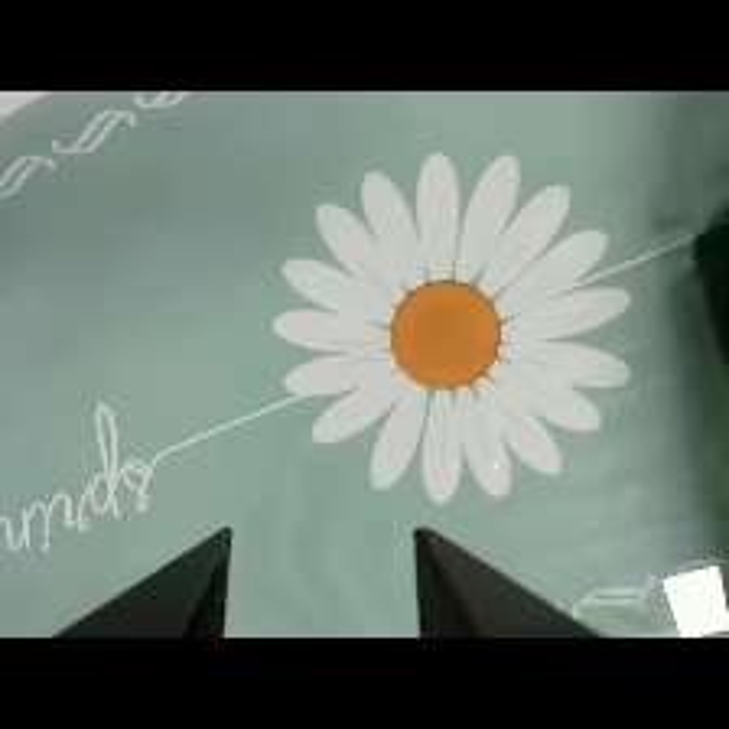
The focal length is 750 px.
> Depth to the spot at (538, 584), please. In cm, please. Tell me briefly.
The spot at (538, 584) sits 28.3cm from the camera.
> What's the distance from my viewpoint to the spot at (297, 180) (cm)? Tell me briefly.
In camera coordinates, the spot at (297, 180) has a depth of 26.5cm.
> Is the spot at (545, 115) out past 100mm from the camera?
yes
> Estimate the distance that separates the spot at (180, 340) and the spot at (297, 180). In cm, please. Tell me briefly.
The 3D distance between the spot at (180, 340) and the spot at (297, 180) comes to 7.4cm.
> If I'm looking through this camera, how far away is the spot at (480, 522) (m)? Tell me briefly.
The spot at (480, 522) has a depth from the camera of 0.282m.
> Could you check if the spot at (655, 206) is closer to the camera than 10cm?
no
